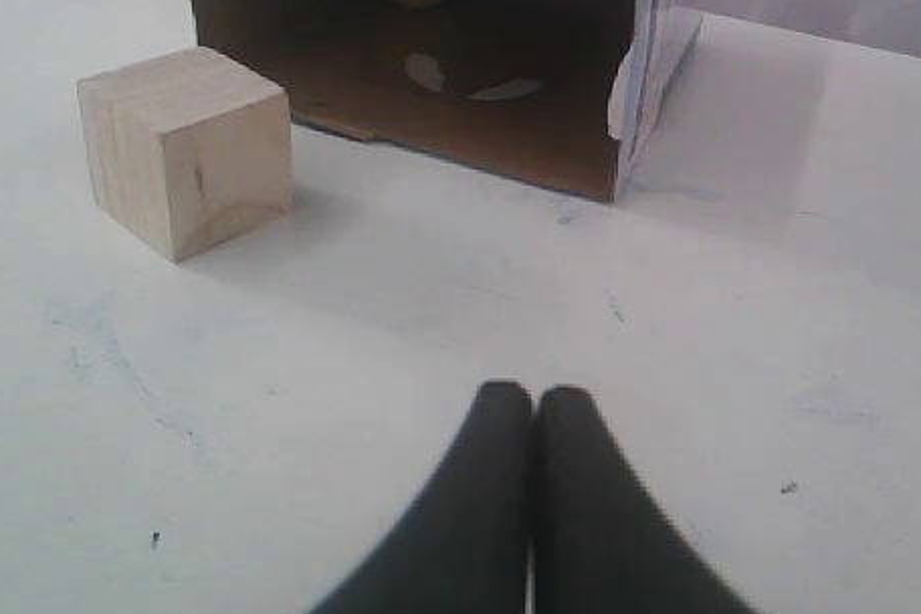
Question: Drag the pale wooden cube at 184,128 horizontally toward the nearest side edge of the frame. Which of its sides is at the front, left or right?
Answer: left

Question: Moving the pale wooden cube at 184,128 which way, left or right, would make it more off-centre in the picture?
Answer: left

